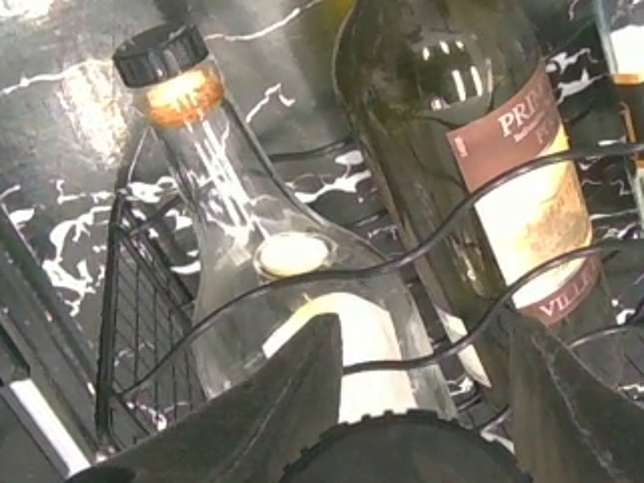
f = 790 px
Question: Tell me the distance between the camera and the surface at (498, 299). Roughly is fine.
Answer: Maybe 30 centimeters.

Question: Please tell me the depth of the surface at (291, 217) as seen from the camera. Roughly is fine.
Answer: 30 centimeters, roughly.

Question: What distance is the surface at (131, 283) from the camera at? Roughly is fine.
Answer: Estimated at 36 centimeters.

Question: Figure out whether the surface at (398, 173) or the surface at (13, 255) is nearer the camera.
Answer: It's the surface at (398, 173).

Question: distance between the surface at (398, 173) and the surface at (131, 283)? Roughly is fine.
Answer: My estimate is 14 centimeters.

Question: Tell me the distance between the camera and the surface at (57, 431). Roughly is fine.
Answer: The camera is 40 centimeters from the surface at (57, 431).

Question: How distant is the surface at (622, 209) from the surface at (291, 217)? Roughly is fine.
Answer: Around 18 centimeters, point to point.

